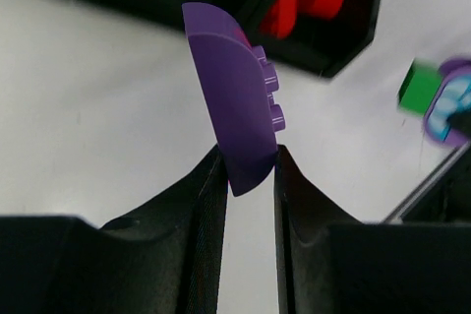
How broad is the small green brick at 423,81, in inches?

about 0.9 in

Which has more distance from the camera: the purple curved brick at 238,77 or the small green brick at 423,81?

the small green brick

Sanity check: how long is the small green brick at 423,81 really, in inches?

about 1.3 in

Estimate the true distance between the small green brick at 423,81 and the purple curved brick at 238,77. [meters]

about 0.194 m

